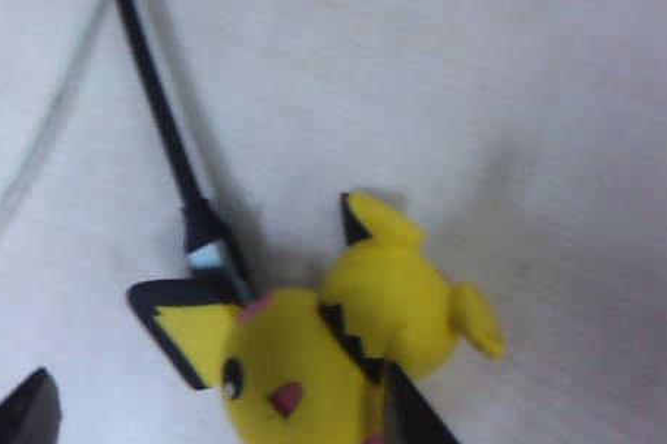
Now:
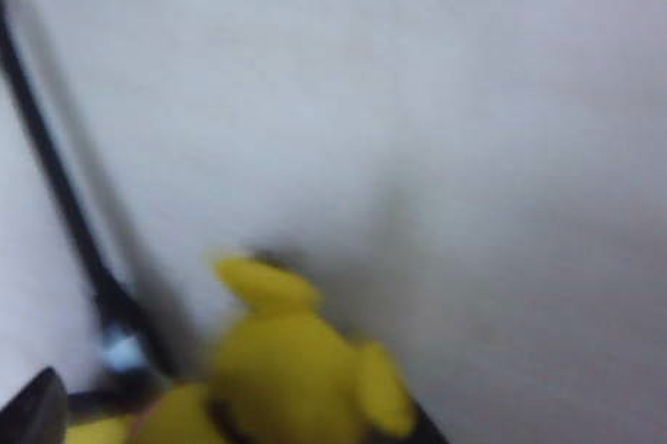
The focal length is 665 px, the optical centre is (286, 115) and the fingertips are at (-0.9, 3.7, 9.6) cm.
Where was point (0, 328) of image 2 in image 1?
[87, 228]
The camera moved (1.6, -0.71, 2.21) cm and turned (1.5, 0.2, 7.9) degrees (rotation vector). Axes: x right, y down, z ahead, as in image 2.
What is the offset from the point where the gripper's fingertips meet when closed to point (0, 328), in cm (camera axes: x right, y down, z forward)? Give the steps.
In image 1: (87, 228)
Lens distortion: small
Corrected for the turn = (87, 228) rotated by (-1.5, -0.2, -7.9) degrees = (102, 273)
Parallax in x = 102 - 0 = 102 px
Pixels from centre = 102 - 286 = -184 px
Depth = (focal length * move right - pixels from centre * move ahead) / parallax = (665 * 1.6 - (-184) * 2.21) / 102 = (1064 - (-406.64)) / 102 = 1470.64 / 102 = 14.4 cm
Right of the camera = (x - centre x) * depth / focal length = (0 - 286) * 14.4 / 665 = -6.2 cm
Down from the camera = (y - centre y) * depth / focal length = (328 - 115) * 14.4 / 665 = 4.6 cm
Offset = (right, down, depth) - fingertips = (-6.2, 4.6, 14.4) - (-0.9, 3.7, 9.6) = (-5.3, 0.9, 4.8) cm
Would closing now pinch that exact spot? no
